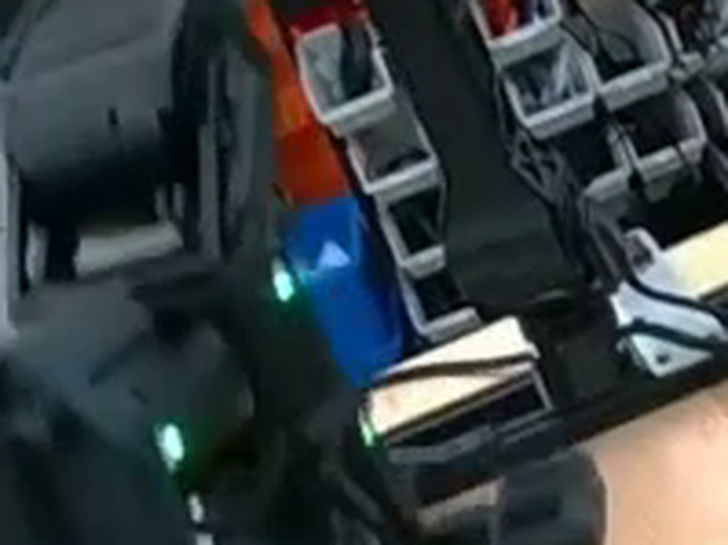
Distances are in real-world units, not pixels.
distance from point (378, 327) to point (360, 203) is roughly 34.0 centimeters
The picture puts point (726, 82) at a depth of 232.6 centimeters.
distance from point (148, 396) to point (470, 352) is roughly 51.9 centimeters
